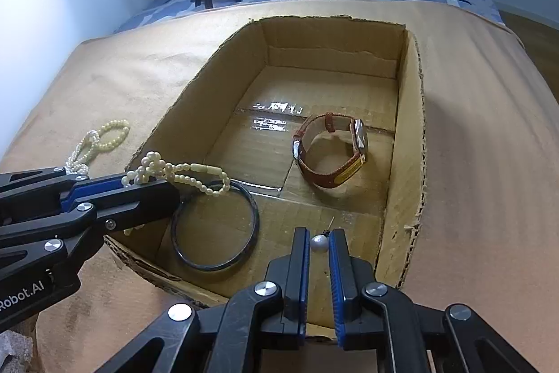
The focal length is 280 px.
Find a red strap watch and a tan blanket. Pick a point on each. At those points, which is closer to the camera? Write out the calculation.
Red strap watch: at (313, 127), depth ≈ 22.4 cm
Tan blanket: at (510, 240), depth ≈ 16.5 cm
Comparison: 16.5 < 22.4
Closer: tan blanket
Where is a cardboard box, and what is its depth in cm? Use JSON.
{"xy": [283, 70], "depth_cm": 29.9}
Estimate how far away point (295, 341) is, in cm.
6.7
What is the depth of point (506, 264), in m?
0.15
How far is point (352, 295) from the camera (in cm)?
7.7
